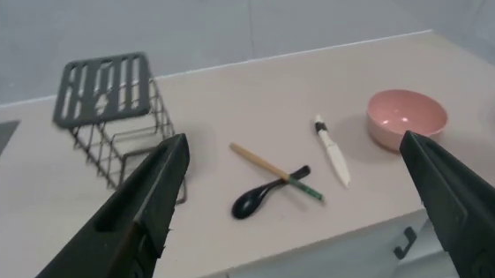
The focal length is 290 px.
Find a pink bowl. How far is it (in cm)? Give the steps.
Location: (402, 110)
Edge pixels: (368, 120), (446, 120)
Span in the image = 446 − 368 = 78 px
Actual span ≈ 14.8 cm
Distance = focal length × actual span / span in the image = 290 × 14.8 / 78 = 55.0 cm
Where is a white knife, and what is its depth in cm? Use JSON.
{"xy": [332, 147], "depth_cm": 56.3}
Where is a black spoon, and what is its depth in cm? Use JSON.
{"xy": [247, 204], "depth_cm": 45.5}
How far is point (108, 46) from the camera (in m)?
0.690
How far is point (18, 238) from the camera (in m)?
0.450
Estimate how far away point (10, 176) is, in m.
0.545
